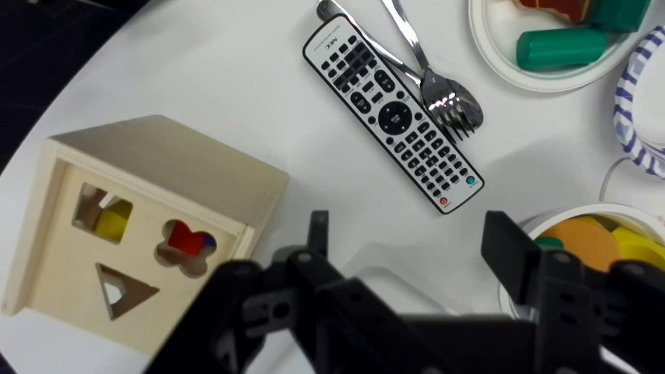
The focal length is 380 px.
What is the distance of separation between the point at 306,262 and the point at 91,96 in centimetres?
35.0

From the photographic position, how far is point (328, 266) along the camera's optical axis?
117 mm

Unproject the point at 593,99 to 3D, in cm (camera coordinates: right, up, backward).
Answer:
(24.1, 8.4, -35.7)

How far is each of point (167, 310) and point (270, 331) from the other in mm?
186

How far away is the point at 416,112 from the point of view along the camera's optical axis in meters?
0.345

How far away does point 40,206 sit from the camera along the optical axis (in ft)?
0.783

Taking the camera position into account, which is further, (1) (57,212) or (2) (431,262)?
(2) (431,262)

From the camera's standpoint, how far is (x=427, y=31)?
13.52 inches

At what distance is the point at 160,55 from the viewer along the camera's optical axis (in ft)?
1.156

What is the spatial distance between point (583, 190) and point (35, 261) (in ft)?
1.537

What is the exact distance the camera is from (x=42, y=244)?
0.831 feet

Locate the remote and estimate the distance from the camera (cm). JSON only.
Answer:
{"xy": [395, 117], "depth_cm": 34.5}

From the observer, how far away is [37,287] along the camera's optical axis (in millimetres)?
265

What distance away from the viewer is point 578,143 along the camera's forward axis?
36.9 cm

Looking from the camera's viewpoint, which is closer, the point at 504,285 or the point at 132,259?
the point at 504,285

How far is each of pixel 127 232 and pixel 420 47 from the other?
0.920 feet

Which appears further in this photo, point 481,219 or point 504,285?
point 481,219

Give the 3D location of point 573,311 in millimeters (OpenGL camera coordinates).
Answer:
(55, -29, -89)
